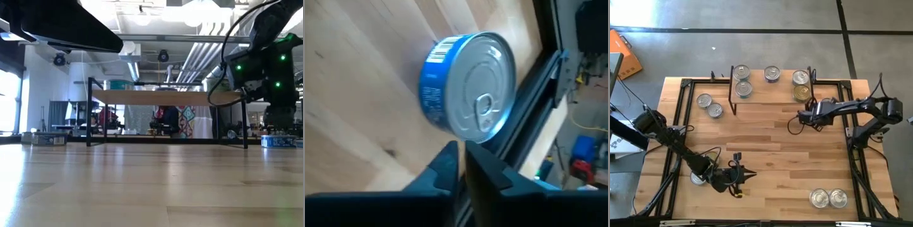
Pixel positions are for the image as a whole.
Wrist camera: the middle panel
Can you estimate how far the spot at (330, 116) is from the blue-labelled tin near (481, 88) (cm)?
I get 10.5 centimeters.
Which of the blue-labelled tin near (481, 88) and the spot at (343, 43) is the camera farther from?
I'd go with the blue-labelled tin near (481, 88).
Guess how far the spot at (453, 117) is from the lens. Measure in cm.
I'd say 14.5 centimeters.
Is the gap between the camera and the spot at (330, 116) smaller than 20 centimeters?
Yes.
